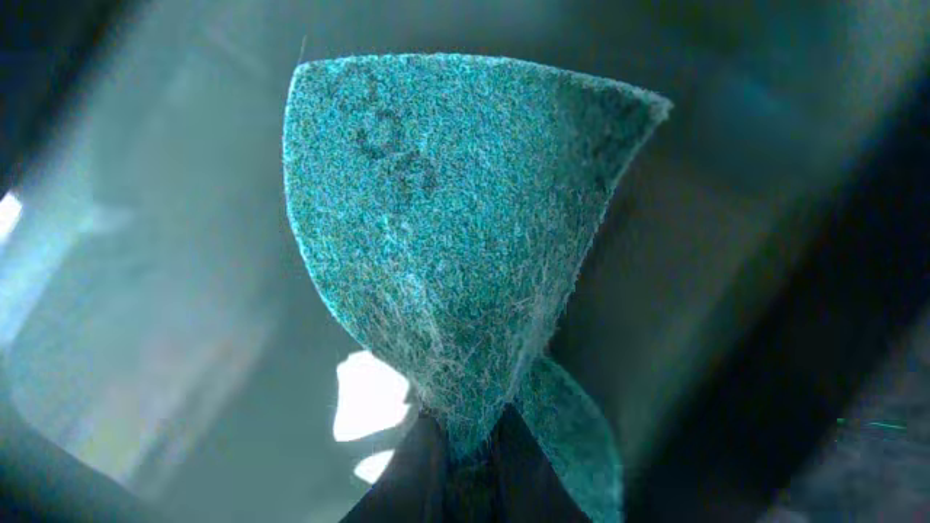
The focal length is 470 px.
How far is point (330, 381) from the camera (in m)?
0.126
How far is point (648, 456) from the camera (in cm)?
12.4
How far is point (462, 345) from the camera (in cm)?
7.7
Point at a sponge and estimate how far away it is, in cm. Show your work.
Position in the image: (459, 153)
Endpoints: (438, 418), (484, 57)
Size in the image = √((484 - 438)² + (418 - 57)²) = 364 px
Actual size ≈ 6.1 cm
Depth = focal length × actual size / size in the image = 470 × 6.1 / 364 = 7.9 cm
